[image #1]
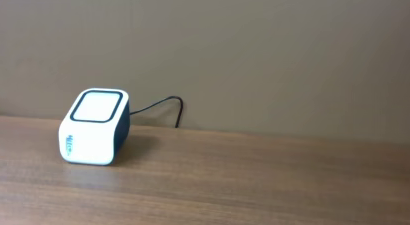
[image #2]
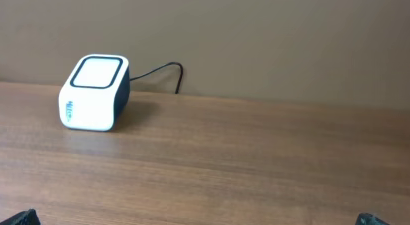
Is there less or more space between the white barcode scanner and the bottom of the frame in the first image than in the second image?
less
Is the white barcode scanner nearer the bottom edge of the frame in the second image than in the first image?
no
